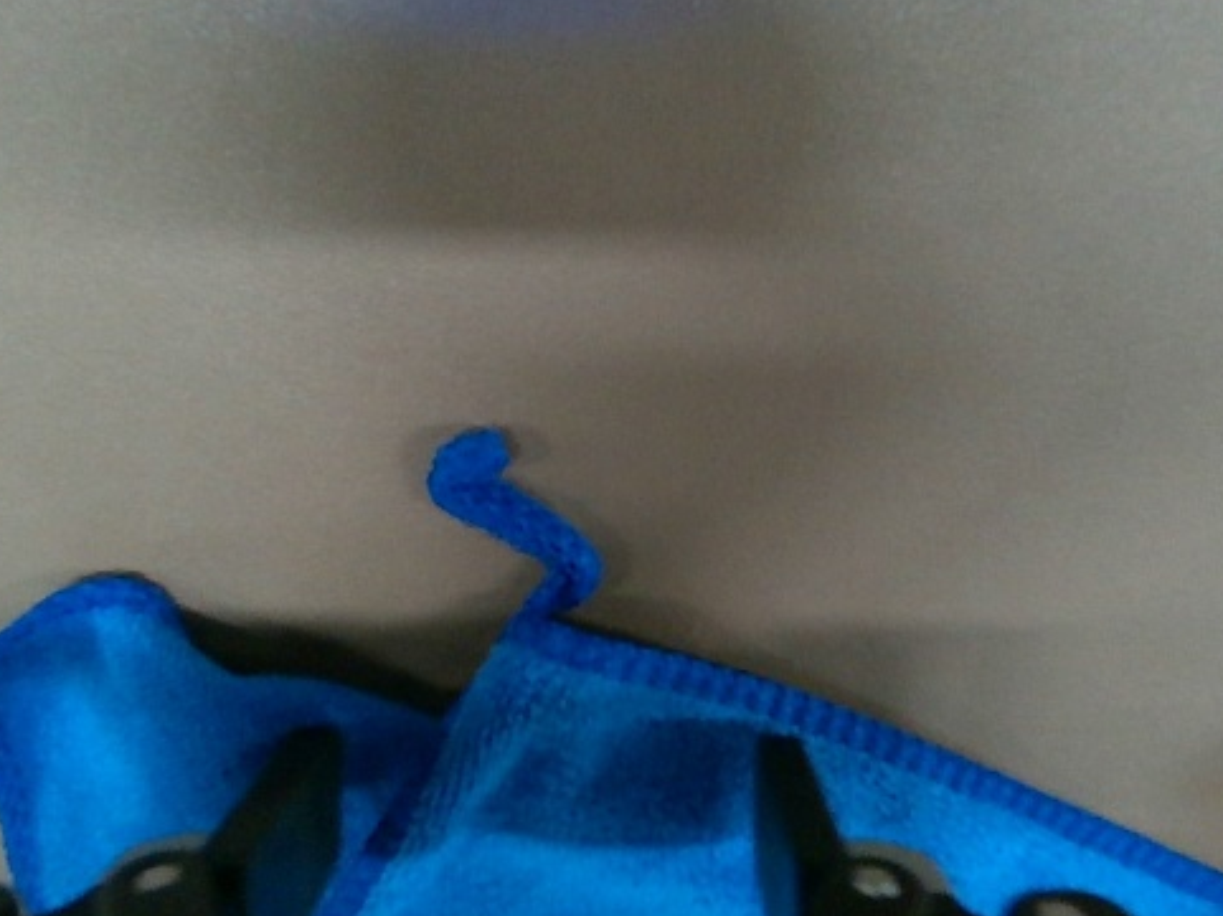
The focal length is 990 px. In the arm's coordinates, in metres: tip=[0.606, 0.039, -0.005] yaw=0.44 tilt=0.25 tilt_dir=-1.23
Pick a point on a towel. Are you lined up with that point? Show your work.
Towel: pixel (612, 734)
Going straight down, the gripper lands at: (553, 777)
Offset right in the picture: about 0.010 m
Offset up in the picture: about 0.015 m
Picture right, in the arm's axes = (cos(yaw), sin(yaw)) = (cos(0.44), sin(0.44)) = (0.905, 0.426)
Picture up, in the arm's axes = (-sin(yaw), cos(yaw)) = (-0.426, 0.905)
Move = offset right * picture right + offset up * picture up = 0.010 * (0.905, 0.426) + 0.015 * (-0.426, 0.905) = (0.003, 0.018) m
Goal = tip + move = (0.606, 0.039) + (0.003, 0.018) = (0.609, 0.057) m
Length of the move = sqrt(0.003^2 + 0.018^2) = 0.018 m
Lined up (within 0.02 m)? 0.018 < 0.02, so yes
